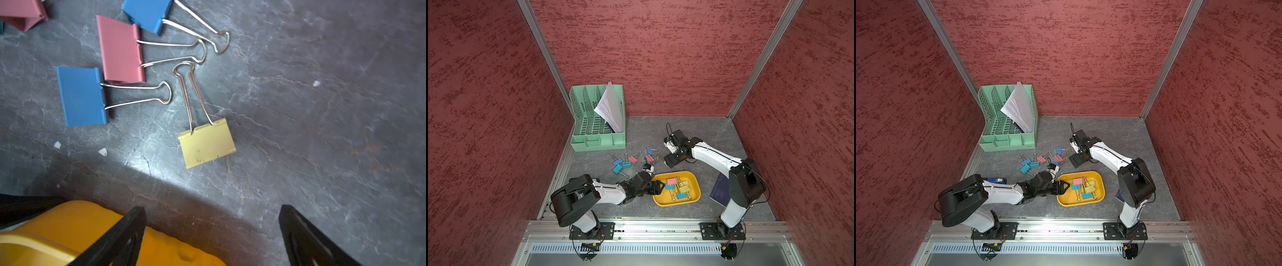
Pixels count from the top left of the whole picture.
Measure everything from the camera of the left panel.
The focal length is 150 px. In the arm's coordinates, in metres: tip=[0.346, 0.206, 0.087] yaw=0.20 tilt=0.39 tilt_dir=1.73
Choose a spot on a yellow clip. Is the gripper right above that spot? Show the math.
Yellow clip: pixel (206, 143)
Where the gripper would land: (210, 173)
Gap right in the image ≈ -0.003 m
Gap up in the image ≈ 0.034 m
Image right, in the arm's axes = (cos(yaw), sin(yaw)) = (cos(0.20), sin(0.20)) = (0.980, 0.199)
Image up, in the arm's axes = (-sin(yaw), cos(yaw)) = (-0.199, 0.980)
Move = gap right × image right + gap up × image up = -0.003 × (0.980, 0.199) + 0.034 × (-0.199, 0.980) = (-0.010, 0.033) m
Target = tip + move = (0.346, 0.206) + (-0.010, 0.033) = (0.336, 0.239) m
Length of the move = √((-0.010)² + 0.033²) = 0.034 m
Lined up (within 0.02 m)? 0.034 ≥ 0.02, so no
